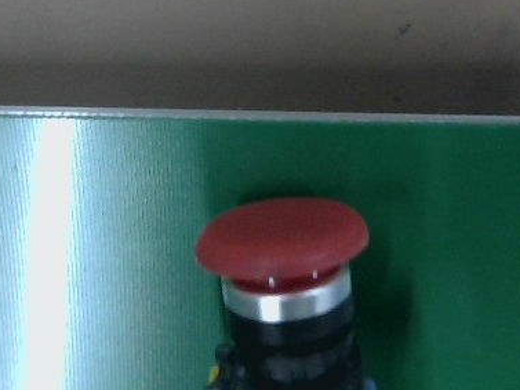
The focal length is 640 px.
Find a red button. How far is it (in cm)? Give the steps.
Position in the image: (277, 240)
Edges: (198, 258), (367, 230)
Apparent size = sqrt((367 - 198)^2 + (258 - 230)^2) = 171 px
True size: about 4.0 cm
Distance = focal length * true size / apparent size = 640 * 4.0 / 171 = 15.0 cm
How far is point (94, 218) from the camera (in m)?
0.167
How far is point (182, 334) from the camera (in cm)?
17.1
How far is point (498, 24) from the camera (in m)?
0.224
